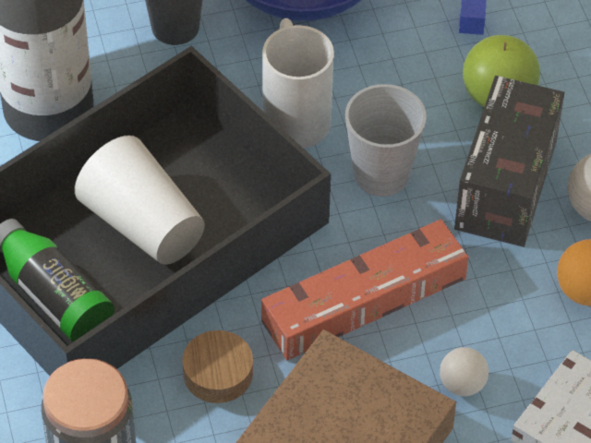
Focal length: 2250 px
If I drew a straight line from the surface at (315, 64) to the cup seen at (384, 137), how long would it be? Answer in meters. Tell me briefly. Best guess: 0.10 meters.
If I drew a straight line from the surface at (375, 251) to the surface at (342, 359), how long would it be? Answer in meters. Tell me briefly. Best guess: 0.13 meters.
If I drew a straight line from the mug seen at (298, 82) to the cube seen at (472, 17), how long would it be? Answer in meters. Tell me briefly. Best guess: 0.24 meters.
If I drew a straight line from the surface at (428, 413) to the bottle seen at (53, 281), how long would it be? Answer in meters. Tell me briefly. Best guess: 0.35 meters.
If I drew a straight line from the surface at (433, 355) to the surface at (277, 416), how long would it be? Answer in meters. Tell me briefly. Best guess: 0.17 meters.
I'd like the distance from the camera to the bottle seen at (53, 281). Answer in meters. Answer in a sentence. It's roughly 1.99 meters from the lens.
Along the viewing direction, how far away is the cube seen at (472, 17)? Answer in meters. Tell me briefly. Roughly 2.21 meters.
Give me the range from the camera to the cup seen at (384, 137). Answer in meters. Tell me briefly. About 2.12 meters from the camera.
